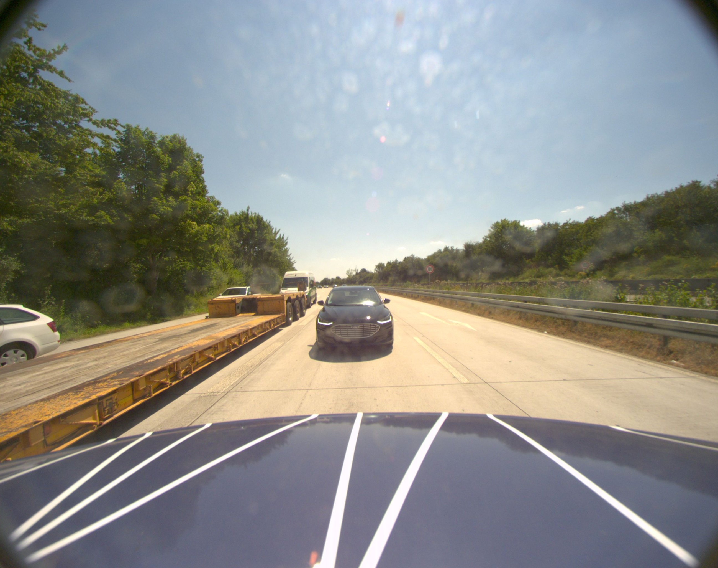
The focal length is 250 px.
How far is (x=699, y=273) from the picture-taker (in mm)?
15535

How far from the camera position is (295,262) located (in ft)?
150

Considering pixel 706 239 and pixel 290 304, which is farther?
pixel 706 239

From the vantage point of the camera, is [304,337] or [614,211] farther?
[614,211]

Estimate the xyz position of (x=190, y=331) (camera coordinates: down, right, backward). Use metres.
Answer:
(1.22, -4.63, -6.89)

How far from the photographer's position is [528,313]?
27.4 feet

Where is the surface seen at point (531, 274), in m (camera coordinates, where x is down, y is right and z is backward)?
(-1.40, 20.21, -29.82)

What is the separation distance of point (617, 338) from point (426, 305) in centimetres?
1122

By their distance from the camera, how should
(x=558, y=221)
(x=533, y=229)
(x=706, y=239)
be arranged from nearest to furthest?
(x=706, y=239)
(x=558, y=221)
(x=533, y=229)

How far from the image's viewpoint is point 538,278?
2853cm

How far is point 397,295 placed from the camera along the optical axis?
28.3m

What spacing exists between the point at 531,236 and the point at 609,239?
12502 millimetres

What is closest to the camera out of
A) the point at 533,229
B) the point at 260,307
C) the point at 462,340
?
the point at 462,340

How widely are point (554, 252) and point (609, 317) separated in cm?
2732

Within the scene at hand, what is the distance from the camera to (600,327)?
587 centimetres

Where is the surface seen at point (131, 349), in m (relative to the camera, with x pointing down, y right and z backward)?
(1.26, -4.62, -5.10)

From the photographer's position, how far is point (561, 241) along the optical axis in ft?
105

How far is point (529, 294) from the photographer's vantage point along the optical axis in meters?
9.99

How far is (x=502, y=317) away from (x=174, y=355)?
10.3 meters

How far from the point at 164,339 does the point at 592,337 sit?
410 inches

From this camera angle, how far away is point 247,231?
34.8 meters

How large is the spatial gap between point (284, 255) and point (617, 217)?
40568mm
